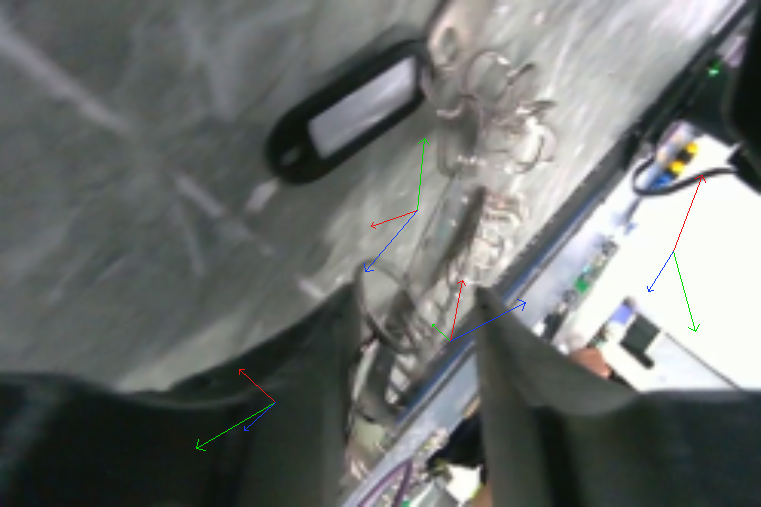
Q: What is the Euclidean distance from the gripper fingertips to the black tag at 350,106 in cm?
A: Roughly 6.1 centimeters.
